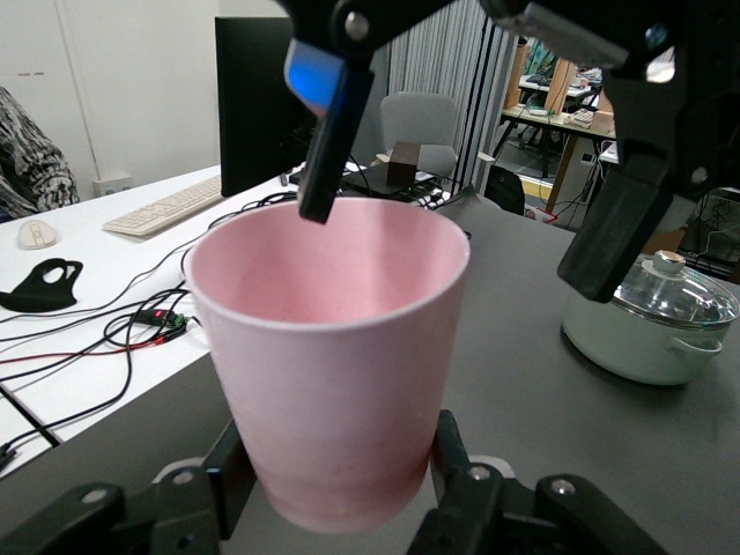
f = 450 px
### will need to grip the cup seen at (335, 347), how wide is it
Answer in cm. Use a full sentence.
The width of the cup seen at (335, 347) is 5.7 cm.

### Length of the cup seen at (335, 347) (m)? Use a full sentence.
The longest measurement of the cup seen at (335, 347) is around 0.097 m.

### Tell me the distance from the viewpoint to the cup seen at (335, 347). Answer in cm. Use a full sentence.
The camera sees the cup seen at (335, 347) at a depth of 8.4 cm.

